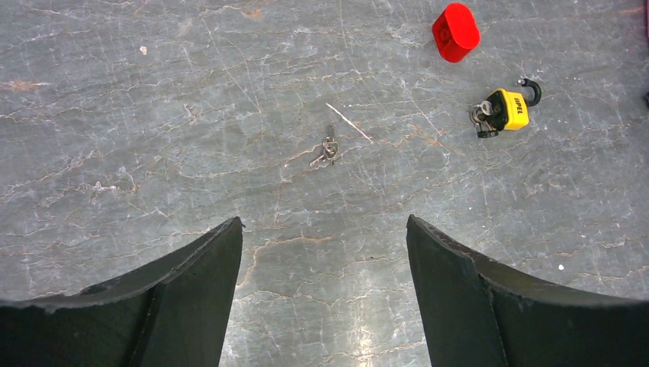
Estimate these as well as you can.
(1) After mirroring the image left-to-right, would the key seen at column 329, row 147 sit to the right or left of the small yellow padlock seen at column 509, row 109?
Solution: Right.
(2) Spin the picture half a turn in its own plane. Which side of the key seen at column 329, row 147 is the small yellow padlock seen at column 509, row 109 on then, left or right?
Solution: Left.
